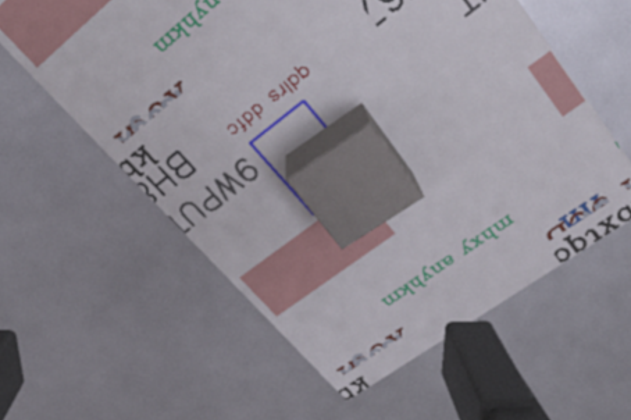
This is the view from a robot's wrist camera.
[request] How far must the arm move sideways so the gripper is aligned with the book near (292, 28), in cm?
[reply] right 1.8 cm
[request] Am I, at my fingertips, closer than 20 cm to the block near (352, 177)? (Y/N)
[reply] Y
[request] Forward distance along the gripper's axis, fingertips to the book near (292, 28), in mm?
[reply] 130 mm
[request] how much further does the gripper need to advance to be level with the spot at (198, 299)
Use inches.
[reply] 6.4 in
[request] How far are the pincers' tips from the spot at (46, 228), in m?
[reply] 0.199 m
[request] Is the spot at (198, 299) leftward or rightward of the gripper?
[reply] left
